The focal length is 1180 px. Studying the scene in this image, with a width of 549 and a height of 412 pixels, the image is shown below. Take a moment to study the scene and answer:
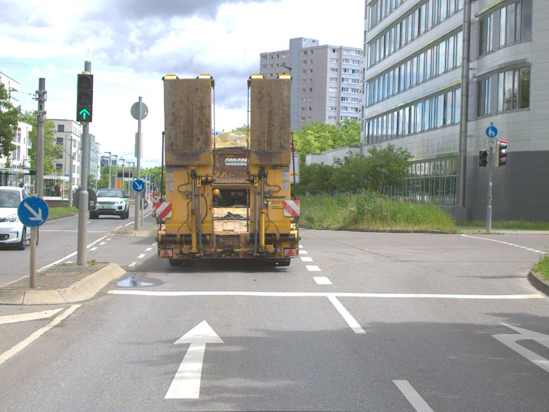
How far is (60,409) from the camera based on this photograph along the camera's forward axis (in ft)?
26.7

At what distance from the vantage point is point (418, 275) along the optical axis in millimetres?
20838

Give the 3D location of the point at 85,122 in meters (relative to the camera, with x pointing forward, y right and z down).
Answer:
(19.81, -3.18, -1.41)

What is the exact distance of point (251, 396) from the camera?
8.66m

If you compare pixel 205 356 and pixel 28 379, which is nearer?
pixel 28 379

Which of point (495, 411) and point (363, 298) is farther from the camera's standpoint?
point (363, 298)

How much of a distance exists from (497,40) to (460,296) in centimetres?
4710

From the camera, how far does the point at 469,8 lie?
227 feet

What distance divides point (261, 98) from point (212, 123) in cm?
95

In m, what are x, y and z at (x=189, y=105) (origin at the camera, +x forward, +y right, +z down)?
(20.23, -1.46, -1.72)

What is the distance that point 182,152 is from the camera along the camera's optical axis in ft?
66.6

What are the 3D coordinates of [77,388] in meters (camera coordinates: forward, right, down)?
(8.89, -1.49, 1.38)

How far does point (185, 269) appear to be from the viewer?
2219cm

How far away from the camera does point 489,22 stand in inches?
2516

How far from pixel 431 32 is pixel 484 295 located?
211ft

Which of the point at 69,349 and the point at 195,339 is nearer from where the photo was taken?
the point at 69,349

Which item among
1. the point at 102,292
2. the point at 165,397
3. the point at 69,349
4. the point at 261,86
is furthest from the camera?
the point at 261,86

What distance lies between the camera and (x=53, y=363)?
33.0 feet

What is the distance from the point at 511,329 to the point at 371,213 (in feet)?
104

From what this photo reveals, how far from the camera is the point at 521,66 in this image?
5781 centimetres

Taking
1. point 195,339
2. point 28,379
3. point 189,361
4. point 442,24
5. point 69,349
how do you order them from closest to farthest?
point 28,379 < point 189,361 < point 69,349 < point 195,339 < point 442,24

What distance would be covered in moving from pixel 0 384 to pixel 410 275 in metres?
12.6

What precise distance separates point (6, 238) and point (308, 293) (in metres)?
13.0
